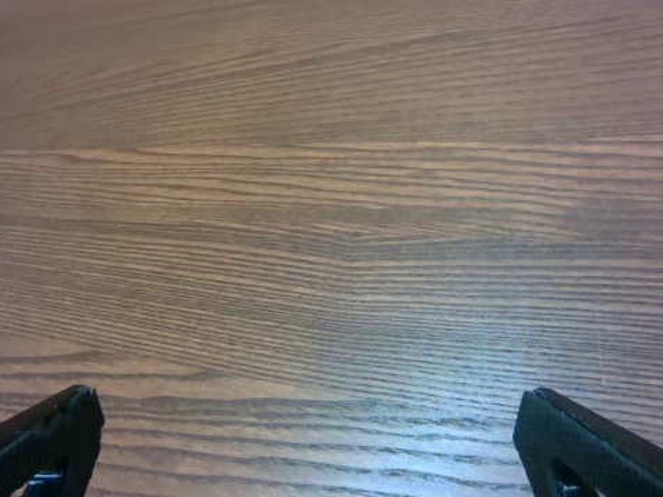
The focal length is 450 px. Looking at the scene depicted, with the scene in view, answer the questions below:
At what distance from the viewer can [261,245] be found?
0.866 feet

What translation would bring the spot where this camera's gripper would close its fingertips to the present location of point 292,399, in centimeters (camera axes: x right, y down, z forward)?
(-1.3, 3.6, 11.2)

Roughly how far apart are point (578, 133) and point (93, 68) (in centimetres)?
44.9

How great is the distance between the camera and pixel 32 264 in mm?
298

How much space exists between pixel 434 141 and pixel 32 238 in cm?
29.0

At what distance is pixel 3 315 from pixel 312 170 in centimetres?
22.1

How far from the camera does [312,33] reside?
389 millimetres

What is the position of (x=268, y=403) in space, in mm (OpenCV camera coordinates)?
(-29, 72, 208)

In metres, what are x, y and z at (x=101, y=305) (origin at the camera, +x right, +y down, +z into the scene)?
(-0.140, 0.035, 0.264)

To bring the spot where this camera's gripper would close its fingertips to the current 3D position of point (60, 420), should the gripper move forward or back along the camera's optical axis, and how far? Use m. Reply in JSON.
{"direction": "back", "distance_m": 0.017}

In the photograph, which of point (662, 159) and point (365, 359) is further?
point (662, 159)

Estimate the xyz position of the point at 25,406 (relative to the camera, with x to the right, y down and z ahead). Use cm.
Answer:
(-16.7, 8.7, 23.5)

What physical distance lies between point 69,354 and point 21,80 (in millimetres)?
386

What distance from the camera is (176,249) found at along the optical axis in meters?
0.277

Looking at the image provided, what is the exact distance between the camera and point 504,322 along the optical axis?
20.7 centimetres

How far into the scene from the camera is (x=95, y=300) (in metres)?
0.267

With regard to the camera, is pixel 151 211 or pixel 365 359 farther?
pixel 151 211

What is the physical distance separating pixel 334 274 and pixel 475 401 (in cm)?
9.3

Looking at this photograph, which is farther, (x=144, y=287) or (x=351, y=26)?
(x=351, y=26)

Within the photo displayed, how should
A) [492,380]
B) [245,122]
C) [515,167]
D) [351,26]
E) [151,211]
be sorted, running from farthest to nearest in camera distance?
[351,26] > [245,122] > [151,211] > [515,167] > [492,380]

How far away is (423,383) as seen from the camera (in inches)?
7.84

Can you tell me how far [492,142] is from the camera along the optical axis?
10.67 inches

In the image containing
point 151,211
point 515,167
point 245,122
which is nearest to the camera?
point 515,167

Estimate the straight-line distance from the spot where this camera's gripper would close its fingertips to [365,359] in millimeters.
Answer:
119

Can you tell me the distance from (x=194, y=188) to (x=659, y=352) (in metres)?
0.271

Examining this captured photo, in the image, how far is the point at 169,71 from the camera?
0.410 meters

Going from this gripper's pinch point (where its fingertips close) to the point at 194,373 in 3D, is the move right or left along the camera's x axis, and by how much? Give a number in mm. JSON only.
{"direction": "left", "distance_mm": 65}
